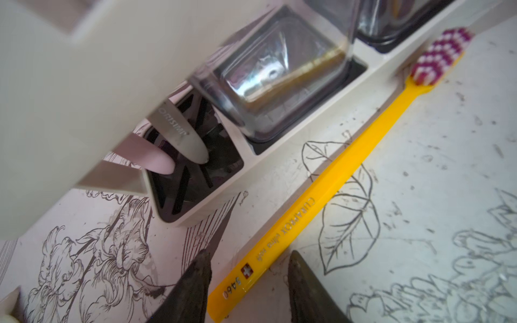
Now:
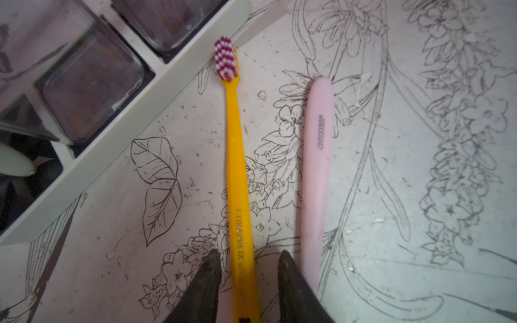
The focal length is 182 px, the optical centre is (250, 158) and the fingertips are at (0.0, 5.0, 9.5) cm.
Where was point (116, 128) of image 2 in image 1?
[304, 129]
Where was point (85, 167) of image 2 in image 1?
[261, 165]
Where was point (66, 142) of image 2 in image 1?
[247, 133]
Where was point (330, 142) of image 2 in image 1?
out of view
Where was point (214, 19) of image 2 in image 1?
[458, 3]
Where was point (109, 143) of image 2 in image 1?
[290, 144]
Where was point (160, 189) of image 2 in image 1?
[344, 207]
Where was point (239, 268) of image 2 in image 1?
out of view
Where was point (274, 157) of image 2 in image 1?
out of view
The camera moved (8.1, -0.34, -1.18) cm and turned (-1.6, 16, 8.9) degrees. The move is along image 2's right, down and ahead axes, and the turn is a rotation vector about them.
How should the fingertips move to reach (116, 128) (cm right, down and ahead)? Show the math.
Match in image 1: (304, 129)
Lens distortion: small
Corrected for the turn = (304, 129) rotated by (1.6, -16, -8.9) degrees = (247, 121)
Disparity in x = 247 - 116 = 131 px
Pixels from centre = 247 - 250 = -3 px
Depth = (focal length × move right - pixels from centre × move ahead) / disparity = (182 × 8.1 - (-3) × (-1.18)) / 131 = (1474.2 - 3.54) / 131 = 1470.66 / 131 = 11.2 cm
Right of the camera ≈ -8.2 cm
Down from the camera ≈ -1.7 cm
Offset = (right, down, depth) - fingertips = (-8.2, -1.7, 11.2) - (0.0, 5.0, 9.5) = (-8.2, -6.7, 1.7) cm
Between the fingers? no
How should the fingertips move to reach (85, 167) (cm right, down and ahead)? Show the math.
Match in image 1: (261, 165)
Lens distortion: small
Corrected for the turn = (261, 165) rotated by (1.6, -16, -8.9) degrees = (210, 162)
Disparity in x = 210 - 85 = 125 px
Pixels from centre = 210 - 250 = -40 px
Depth = (focal length × move right - pixels from centre × move ahead) / disparity = (182 × 8.1 - (-40) × (-1.18)) / 125 = (1474.2 - 47.2) / 125 = 1427 / 125 = 11.4 cm
Right of the camera = (x - centre x) × depth / focal length = (85 - 250) × 11.4 / 182 = -10.3 cm
Down from the camera = (y - centre y) × depth / focal length = (167 - 158) × 11.4 / 182 = 0.6 cm
Offset = (right, down, depth) - fingertips = (-10.3, 0.6, 11.4) - (0.0, 5.0, 9.5) = (-10.3, -4.4, 1.9) cm
Between the fingers? no
